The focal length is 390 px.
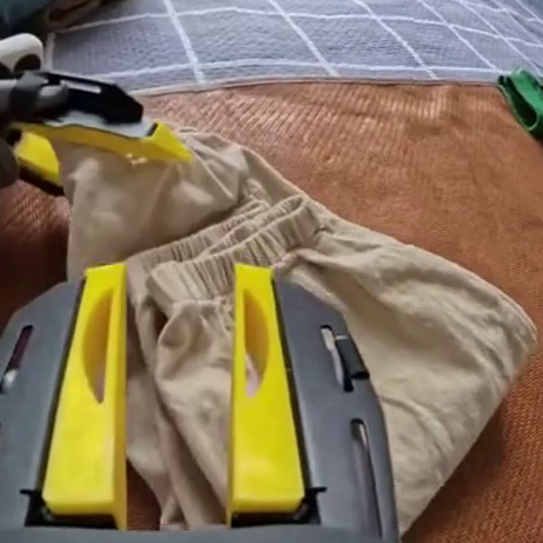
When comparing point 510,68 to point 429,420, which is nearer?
point 429,420

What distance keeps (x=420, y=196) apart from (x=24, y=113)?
0.377 m

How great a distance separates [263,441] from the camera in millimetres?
71

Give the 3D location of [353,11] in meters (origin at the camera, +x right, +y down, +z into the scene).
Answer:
(0.169, -0.476, 0.633)

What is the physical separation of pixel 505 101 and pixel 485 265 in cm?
37.4

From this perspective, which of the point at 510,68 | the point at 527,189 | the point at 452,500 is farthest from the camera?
the point at 510,68

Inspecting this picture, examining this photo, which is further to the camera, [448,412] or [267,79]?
[267,79]

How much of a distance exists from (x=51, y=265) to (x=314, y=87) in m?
0.381

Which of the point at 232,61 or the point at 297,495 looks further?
the point at 232,61

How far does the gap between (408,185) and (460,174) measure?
92 mm

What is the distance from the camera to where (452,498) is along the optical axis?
0.258m

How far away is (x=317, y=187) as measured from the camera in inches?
15.09

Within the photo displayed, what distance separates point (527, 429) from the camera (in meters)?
0.298

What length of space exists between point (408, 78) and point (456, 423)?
19.44 inches

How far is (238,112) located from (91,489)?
1.379ft

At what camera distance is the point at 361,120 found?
1.511 feet

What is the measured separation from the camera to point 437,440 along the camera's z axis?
0.232 metres

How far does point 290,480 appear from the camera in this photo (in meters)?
0.065

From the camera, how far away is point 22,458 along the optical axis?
0.186 feet

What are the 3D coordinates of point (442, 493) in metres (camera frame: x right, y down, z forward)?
(0.137, 0.165, 0.259)

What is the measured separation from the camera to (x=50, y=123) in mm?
200

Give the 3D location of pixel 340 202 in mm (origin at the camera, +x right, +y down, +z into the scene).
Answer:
(69, -67, 380)

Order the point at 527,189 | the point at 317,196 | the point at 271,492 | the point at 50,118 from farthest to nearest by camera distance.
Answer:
1. the point at 527,189
2. the point at 317,196
3. the point at 50,118
4. the point at 271,492
